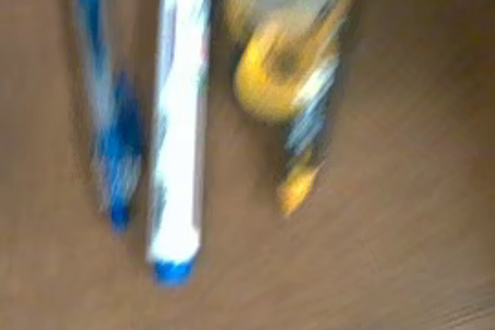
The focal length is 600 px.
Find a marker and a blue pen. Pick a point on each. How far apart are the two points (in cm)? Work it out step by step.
Marker: pixel (180, 77), depth ~ 19.5 cm
Blue pen: pixel (110, 98), depth ~ 20.0 cm
Difference across the image ~ 2.5 cm
Depth difference = 20.0 - 19.5 = 0.5 cm
Total distance = sqrt(difference across the image**2 + depth difference**2) = sqrt(2.5**2 + 0.5**2) = 2.5 cm
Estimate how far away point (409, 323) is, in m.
0.212
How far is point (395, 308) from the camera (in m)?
0.212
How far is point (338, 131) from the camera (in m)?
0.210
